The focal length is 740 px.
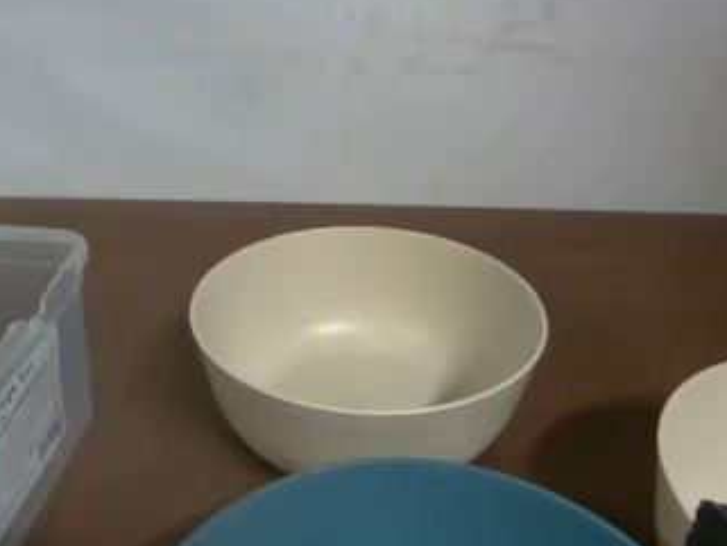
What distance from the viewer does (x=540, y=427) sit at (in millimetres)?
390

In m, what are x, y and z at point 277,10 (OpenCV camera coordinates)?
(-0.067, -0.202, 0.563)

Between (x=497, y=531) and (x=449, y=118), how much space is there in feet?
1.346

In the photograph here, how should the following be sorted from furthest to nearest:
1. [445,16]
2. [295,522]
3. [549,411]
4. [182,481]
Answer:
[445,16]
[549,411]
[182,481]
[295,522]

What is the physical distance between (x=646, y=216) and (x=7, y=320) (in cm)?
50.9

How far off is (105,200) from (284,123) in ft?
0.564

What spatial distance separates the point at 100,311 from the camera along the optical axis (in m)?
0.467

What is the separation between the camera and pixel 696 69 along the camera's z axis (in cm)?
59.5

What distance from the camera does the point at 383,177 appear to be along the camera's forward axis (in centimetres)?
63.0

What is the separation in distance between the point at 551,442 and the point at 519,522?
13.1 centimetres

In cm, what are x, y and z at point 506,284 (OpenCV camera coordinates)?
(7.3, 0.6, 39.0)

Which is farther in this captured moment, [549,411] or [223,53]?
[223,53]

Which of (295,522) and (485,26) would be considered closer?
(295,522)

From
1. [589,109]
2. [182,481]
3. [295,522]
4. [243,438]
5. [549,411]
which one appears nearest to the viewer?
[295,522]

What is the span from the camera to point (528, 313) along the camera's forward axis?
36.7 cm

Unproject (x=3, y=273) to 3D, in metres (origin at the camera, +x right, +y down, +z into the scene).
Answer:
(-0.172, 0.000, 0.336)

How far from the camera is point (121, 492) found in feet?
1.080

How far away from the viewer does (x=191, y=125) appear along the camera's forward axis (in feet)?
1.977

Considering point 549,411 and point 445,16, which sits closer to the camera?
point 549,411

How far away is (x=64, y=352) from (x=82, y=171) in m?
0.347

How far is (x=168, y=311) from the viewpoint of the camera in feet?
1.547

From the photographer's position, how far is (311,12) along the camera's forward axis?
0.565 meters

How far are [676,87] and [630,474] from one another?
36.1 cm
